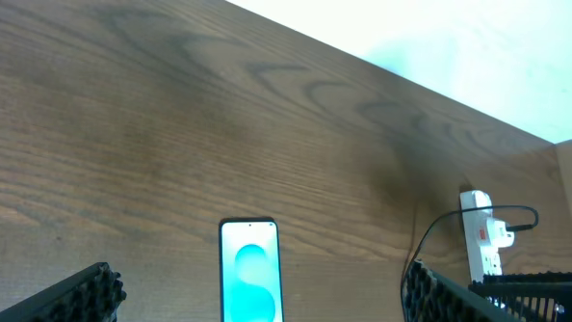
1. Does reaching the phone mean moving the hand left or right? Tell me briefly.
With respect to the fingers, the phone is located on the left.
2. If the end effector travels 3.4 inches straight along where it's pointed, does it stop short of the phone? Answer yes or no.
Yes.
